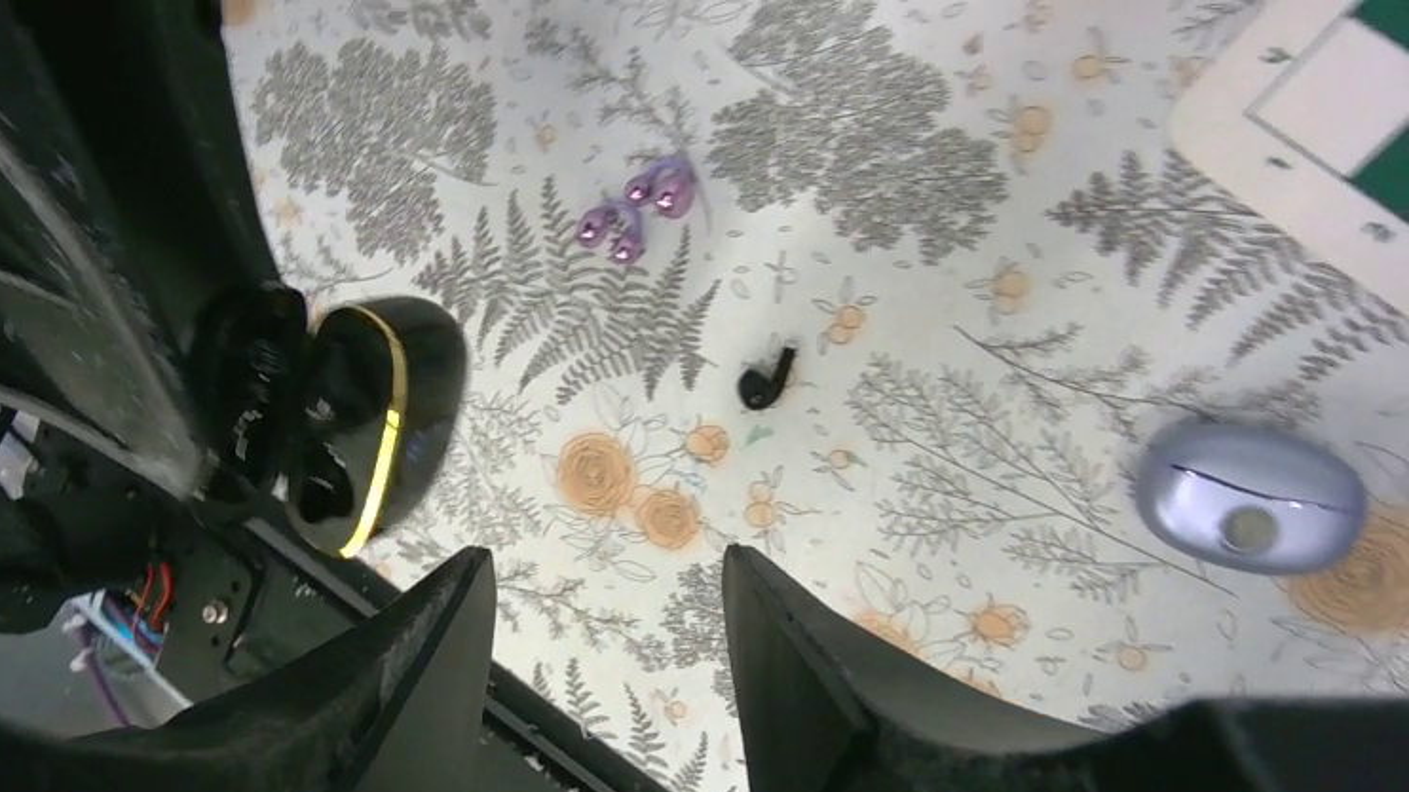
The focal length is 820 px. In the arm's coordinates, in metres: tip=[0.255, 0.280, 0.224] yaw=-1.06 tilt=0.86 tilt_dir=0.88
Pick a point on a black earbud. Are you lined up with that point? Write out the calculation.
Black earbud: pixel (756, 388)
Spot straight below the gripper: (815, 465)
Error right in the image ≈ -0.024 m
Error up in the image ≈ 0.033 m
Image right, in the arm's axes = (cos(yaw), sin(yaw)) = (cos(-1.06), sin(-1.06)) = (0.489, -0.872)
Image up, in the arm's axes = (-sin(yaw), cos(yaw)) = (0.872, 0.489)
Move = error right · image right + error up · image up = -0.024 · (0.489, -0.872) + 0.033 · (0.872, 0.489) = (0.017, 0.037) m
New position = tip + move = (0.255, 0.280) + (0.017, 0.037) = (0.272, 0.317) m
Length of the move = √(0.017² + 0.037²) = 0.041 m
Lined up (within 0.02 m)? 0.041 ≥ 0.02, so no
